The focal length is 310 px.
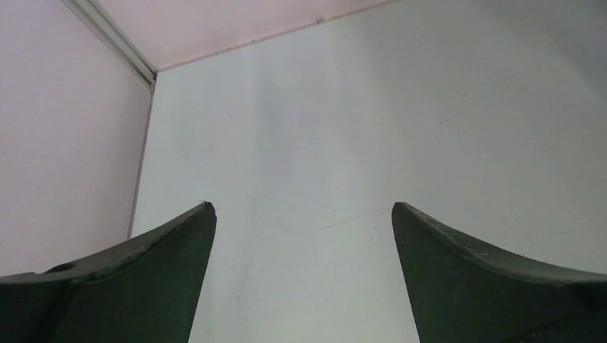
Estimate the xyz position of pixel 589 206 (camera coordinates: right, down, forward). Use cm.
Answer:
(31.0, 3.7, 33.3)

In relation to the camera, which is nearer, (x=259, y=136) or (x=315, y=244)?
(x=315, y=244)

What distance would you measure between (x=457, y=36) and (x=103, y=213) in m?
0.624

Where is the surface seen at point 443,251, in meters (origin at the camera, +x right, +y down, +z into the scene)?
(0.041, 0.024, 0.092)

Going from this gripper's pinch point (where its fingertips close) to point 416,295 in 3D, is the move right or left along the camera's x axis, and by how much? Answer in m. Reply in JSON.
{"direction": "right", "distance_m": 0.044}

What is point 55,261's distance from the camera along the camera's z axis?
0.382 meters

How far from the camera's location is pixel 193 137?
1.716ft

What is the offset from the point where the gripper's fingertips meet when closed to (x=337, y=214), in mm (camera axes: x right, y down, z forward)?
(44, 37, 249)

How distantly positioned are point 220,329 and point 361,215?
0.220m

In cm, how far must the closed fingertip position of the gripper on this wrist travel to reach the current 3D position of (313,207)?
26.3

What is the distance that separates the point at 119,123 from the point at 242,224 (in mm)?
319

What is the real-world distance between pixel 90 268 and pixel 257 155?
40.3cm

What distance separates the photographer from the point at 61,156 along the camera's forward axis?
424 mm

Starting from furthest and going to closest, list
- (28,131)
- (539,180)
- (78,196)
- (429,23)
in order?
1. (429,23)
2. (78,196)
3. (28,131)
4. (539,180)

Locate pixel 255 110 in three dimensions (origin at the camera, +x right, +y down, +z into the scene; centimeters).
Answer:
(-8.4, -10.4, 51.8)

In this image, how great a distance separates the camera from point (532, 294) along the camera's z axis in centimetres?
5.5

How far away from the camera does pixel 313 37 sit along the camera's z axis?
571mm

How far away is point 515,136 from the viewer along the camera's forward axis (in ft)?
1.277

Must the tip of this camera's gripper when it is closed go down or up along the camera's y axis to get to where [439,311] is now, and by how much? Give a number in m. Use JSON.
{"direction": "down", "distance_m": 0.026}

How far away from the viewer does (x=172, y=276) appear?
105mm

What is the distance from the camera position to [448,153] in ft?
1.315

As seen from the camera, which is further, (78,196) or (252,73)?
(252,73)

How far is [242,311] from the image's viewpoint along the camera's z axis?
1.211ft

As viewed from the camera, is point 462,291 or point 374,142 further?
point 374,142

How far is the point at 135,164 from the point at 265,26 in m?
0.360

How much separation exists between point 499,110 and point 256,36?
1.492 feet

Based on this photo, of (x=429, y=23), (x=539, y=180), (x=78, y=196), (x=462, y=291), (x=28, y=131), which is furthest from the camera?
(x=429, y=23)
